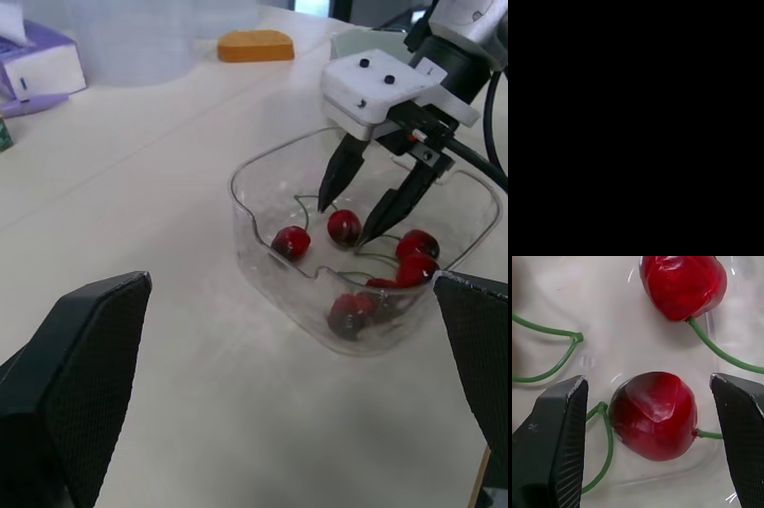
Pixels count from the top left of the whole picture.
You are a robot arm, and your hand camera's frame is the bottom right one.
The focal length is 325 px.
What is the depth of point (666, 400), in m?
0.10
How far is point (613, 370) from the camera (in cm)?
12.6
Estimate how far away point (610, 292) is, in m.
0.13
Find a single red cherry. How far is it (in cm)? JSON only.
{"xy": [655, 415], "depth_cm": 9.9}
